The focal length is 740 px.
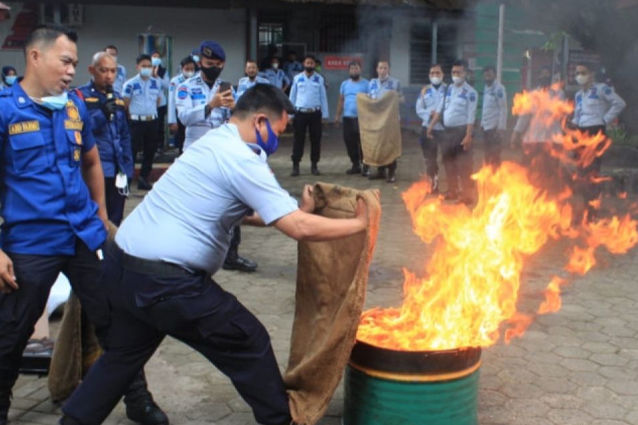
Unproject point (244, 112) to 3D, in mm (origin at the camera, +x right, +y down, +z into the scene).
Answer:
(-344, -461, 3427)

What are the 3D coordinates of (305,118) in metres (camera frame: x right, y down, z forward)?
(-0.22, -1.59, 12.51)

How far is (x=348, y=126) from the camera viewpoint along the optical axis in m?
12.9

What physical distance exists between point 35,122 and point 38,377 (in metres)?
1.80

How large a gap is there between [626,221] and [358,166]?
515 cm

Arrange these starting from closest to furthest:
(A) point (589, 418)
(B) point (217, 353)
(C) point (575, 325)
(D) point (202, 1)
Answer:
(B) point (217, 353), (A) point (589, 418), (C) point (575, 325), (D) point (202, 1)

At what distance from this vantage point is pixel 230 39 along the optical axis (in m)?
18.1

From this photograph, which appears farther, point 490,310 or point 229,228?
point 490,310

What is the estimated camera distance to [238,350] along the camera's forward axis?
3.38 m

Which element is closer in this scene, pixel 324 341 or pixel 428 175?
pixel 324 341

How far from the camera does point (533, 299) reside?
20.7 feet

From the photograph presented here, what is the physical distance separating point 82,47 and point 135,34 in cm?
122

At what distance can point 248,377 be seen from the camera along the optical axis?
134 inches

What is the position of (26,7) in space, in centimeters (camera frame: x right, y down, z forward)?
(-646, -454, 1666)

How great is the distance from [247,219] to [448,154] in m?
7.28

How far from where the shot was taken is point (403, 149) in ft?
57.2

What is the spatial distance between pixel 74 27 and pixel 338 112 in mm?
7555

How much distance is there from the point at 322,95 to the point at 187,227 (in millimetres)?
9584

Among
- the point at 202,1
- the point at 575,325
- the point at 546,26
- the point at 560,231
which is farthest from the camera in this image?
the point at 202,1

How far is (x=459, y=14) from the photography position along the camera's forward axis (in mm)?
18916

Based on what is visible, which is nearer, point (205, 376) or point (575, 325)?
point (205, 376)

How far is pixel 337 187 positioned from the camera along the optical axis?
3577mm

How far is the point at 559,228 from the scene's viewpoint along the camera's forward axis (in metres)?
9.04
